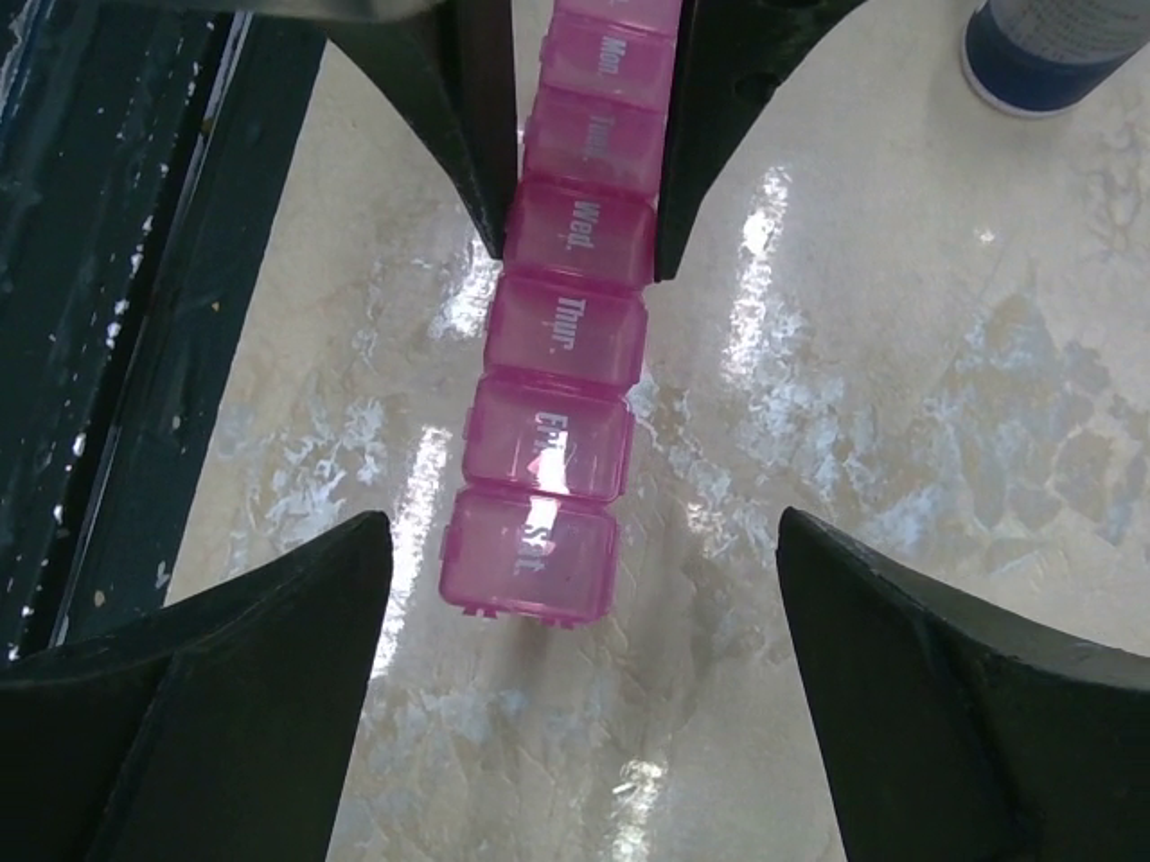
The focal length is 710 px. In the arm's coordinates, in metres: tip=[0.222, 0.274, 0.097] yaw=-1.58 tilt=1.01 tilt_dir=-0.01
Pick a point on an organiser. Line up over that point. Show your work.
Organiser: pixel (529, 548)
Where the gripper would land: (582, 527)
Offset right in the picture ≈ -0.012 m
Offset up in the picture ≈ -0.005 m
Picture right, in the arm's axes = (cos(yaw), sin(yaw)) = (cos(-1.58), sin(-1.58)) = (-0.009, -1.000)
Picture up, in the arm's axes = (-sin(yaw), cos(yaw)) = (1.000, -0.009)
Move = offset right × picture right + offset up × picture up = -0.012 × (-0.009, -1.000) + (-0.005) × (1.000, -0.009) = (-0.005, 0.012) m
New position = tip + move = (0.222, 0.274) + (-0.005, 0.012) = (0.217, 0.286) m
Length of the move = √((-0.005)² + 0.012²) = 0.013 m
Lined up already (within 0.02 m)? 0.013 < 0.02, so yes
